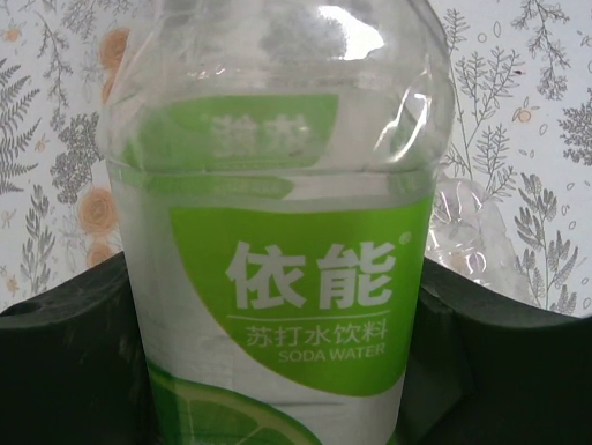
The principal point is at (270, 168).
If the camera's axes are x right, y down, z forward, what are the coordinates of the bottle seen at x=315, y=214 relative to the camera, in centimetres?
(0.6, 0.6, 6.4)
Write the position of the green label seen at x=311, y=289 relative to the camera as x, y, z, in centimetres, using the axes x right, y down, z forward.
(0.6, 1.8, 6.9)
